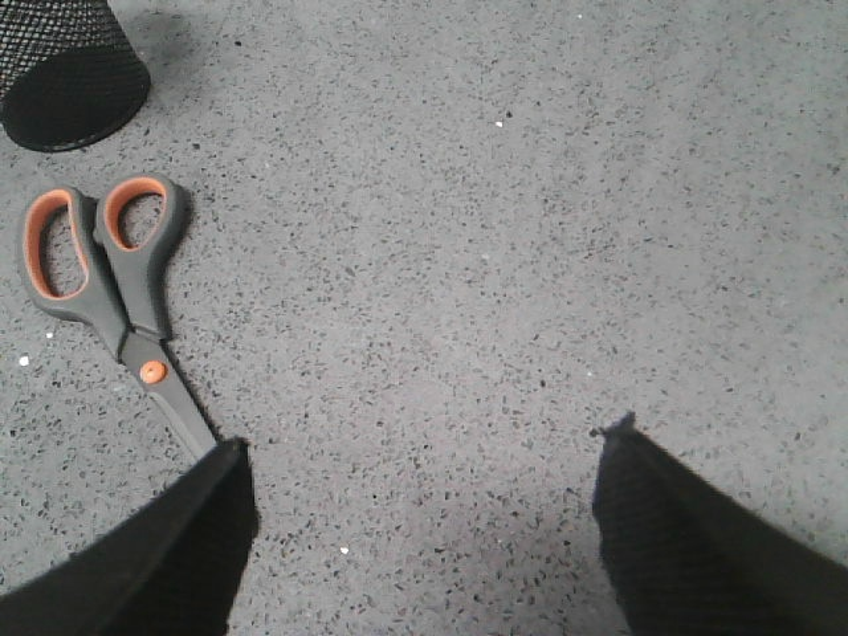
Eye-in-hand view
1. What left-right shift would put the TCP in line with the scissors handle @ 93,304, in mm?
145 millimeters to the left.
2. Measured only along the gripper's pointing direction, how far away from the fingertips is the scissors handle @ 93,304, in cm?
17.2 centimeters.
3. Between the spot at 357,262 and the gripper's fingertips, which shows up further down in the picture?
The gripper's fingertips.
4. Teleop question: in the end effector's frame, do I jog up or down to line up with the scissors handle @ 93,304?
Down.
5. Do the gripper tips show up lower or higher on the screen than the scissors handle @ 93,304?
Lower.
